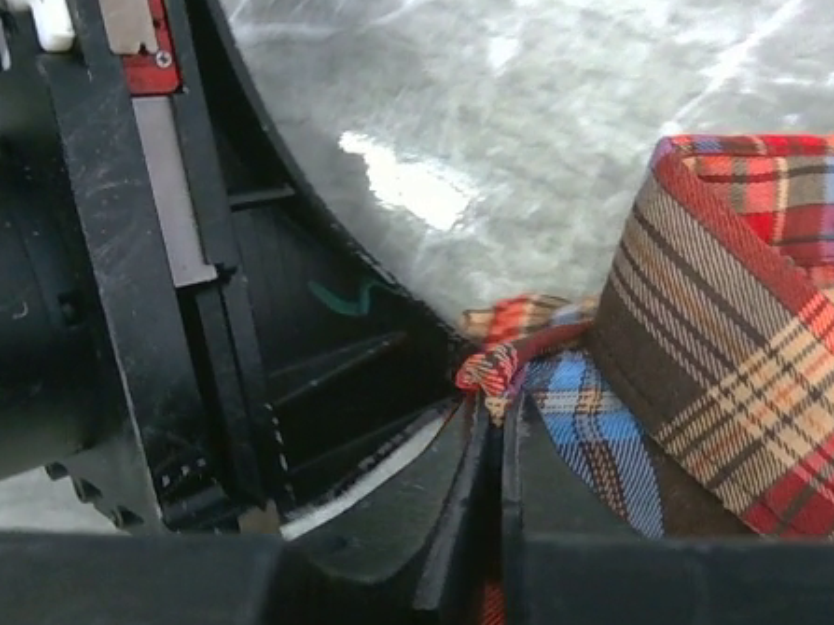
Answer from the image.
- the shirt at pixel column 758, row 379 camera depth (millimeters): 141
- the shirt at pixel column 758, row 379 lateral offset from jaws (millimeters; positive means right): 50
